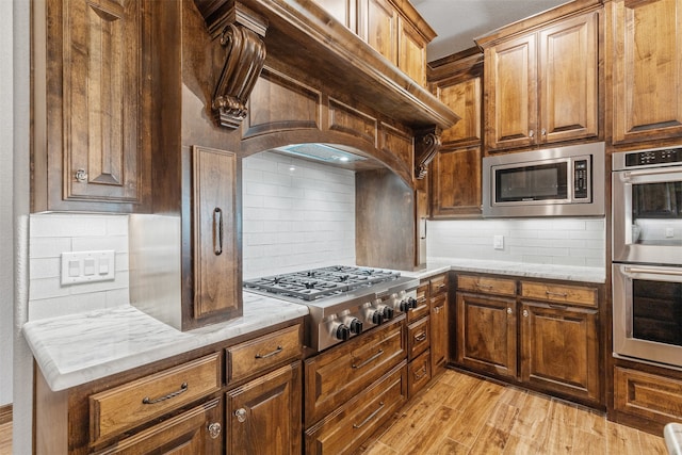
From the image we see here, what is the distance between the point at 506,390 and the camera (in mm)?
2566

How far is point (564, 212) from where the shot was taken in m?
2.46

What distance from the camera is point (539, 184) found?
8.45ft

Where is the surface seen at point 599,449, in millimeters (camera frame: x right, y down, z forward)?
(1511, 1296, 1915)

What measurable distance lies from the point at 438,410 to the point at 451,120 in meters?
2.19

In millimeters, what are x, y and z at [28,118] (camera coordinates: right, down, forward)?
(-1220, -424, 1277)

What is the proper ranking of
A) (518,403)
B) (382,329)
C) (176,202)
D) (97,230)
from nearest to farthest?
(176,202)
(97,230)
(382,329)
(518,403)

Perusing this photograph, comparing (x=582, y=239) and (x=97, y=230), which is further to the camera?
(x=582, y=239)

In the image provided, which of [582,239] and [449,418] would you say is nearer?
[449,418]

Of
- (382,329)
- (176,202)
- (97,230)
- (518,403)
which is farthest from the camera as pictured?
(518,403)

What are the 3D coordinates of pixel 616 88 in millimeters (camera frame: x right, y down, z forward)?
(1850, -930, 2199)

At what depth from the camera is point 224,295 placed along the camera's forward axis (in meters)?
1.33

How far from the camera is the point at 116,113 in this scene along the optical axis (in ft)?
4.19

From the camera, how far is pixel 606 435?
2039 mm

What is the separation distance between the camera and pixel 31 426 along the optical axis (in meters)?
1.32

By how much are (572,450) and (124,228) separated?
2.72m

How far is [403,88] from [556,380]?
7.67ft

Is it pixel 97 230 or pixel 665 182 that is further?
pixel 665 182

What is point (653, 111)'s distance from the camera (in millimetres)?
2084

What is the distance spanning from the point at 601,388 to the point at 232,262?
259cm

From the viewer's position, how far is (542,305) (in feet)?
7.98

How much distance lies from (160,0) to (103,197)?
2.69 feet

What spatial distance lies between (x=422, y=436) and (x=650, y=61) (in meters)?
2.78
